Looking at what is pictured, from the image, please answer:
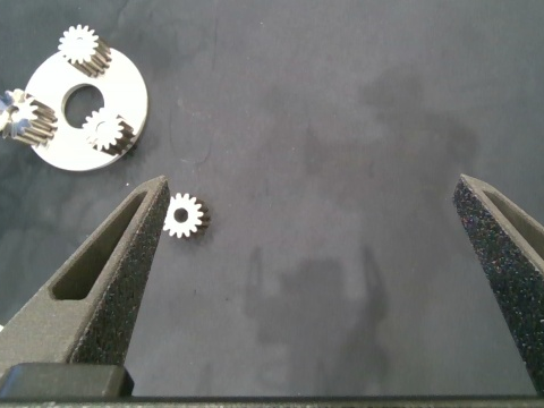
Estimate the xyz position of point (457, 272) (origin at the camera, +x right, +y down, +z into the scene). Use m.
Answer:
(0.172, 0.064, 0.336)

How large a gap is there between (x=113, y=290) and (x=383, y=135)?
12.78 inches

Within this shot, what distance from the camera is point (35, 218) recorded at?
0.392 m

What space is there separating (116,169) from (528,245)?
0.378 m

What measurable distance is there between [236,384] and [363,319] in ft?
0.443

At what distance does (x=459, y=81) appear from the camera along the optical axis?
358 mm

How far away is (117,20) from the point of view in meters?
0.410

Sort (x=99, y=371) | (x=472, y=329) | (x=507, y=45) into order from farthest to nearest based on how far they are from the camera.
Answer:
(x=507, y=45) > (x=472, y=329) > (x=99, y=371)

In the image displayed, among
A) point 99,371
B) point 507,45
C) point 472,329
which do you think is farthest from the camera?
point 507,45

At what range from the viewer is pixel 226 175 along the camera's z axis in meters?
0.373

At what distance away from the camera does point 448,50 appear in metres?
0.363

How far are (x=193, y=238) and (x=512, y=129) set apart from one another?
0.328 metres

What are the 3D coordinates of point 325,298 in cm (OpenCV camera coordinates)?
(5.1, 9.0, 34.7)

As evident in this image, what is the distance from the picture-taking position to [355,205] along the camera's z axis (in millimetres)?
355

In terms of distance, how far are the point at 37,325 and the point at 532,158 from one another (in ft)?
1.320

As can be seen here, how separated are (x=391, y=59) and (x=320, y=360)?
0.303 meters

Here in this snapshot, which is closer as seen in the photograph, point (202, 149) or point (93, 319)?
point (93, 319)

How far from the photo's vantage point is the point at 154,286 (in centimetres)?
36.8

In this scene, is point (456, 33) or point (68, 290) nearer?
point (68, 290)

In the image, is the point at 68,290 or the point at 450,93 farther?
the point at 450,93

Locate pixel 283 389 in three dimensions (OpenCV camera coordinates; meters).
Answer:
(0.011, 0.173, 0.341)

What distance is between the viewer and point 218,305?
1.175ft

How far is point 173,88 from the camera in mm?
392
